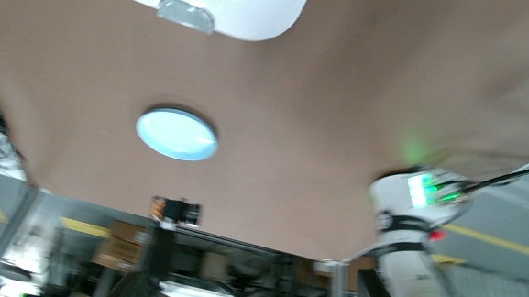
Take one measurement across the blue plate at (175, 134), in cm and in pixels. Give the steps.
Physical span ~ 19.7 cm
Opposite edges: (138, 120), (217, 147)
Span in the image = sqrt((217 - 138)**2 + (147 - 120)**2) = 83 px
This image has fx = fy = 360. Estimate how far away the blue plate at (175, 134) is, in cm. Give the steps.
Depth = focal length * physical span / span in the image = 360 * 19.7 / 83 = 85.4 cm
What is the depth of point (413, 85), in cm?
66.2
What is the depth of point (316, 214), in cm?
113.8
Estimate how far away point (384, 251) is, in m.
0.805
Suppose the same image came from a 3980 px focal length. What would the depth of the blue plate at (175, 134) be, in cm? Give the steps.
Depth = focal length * physical span / span in the image = 3980 * 19.7 / 83 = 944.7 cm
